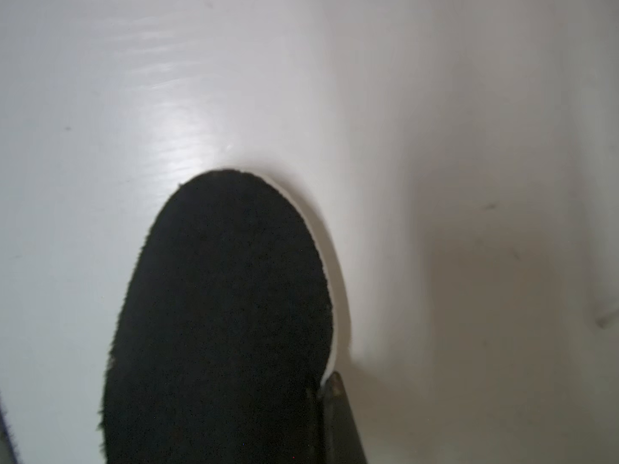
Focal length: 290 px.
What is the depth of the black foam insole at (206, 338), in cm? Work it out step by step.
True size ≈ 6.8 cm
Edges: (119, 321), (326, 362)
Size in the image = √((326 - 119)² + (362 - 321)²) = 211 px
Distance = focal length × true size / size in the image = 290 × 6.8 / 211 = 9.3 cm
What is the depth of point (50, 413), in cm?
10.4
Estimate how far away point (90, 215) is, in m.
0.10
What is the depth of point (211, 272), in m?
0.09
